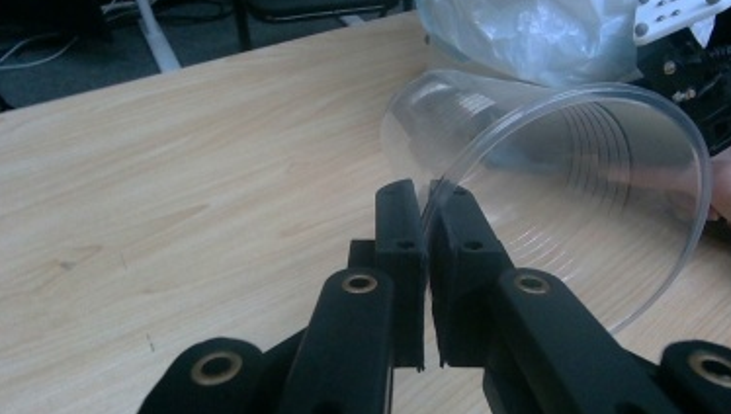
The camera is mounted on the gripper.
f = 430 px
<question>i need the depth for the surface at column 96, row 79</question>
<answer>That's 156.4 centimetres.</answer>
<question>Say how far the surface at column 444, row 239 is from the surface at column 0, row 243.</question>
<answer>Somewhere around 33.1 centimetres.</answer>
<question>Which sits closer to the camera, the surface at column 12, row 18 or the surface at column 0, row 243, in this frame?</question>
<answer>The surface at column 0, row 243 is nearer the lens.</answer>
